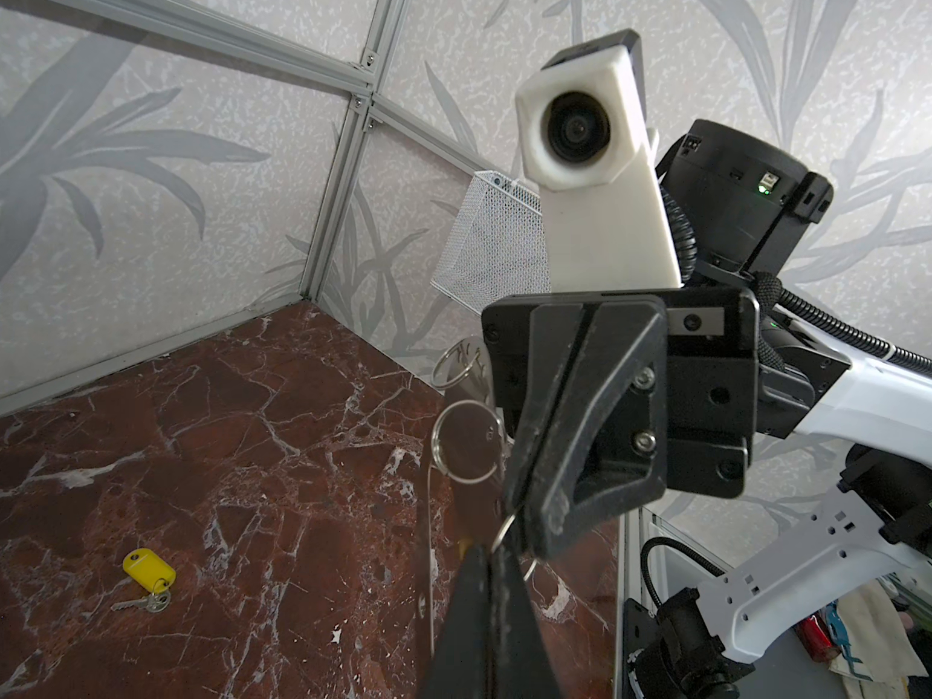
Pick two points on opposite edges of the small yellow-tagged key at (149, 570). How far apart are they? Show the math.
Real size: about 5.0 cm
Edge pixels: (129, 553), (169, 587)
Size in pixels = sqrt((169 - 129)^2 + (587 - 553)^2) = 52 px
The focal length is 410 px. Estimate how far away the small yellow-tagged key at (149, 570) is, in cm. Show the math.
Distance = focal length * real size / size in pixels = 410 * 5.0 / 52 = 39.4 cm
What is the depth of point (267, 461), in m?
0.508
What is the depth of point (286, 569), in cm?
42.6
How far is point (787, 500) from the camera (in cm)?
70.1
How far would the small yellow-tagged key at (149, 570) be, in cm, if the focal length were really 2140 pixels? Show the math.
Distance = focal length * real size / size in pixels = 2140 * 5.0 / 52 = 205.8 cm
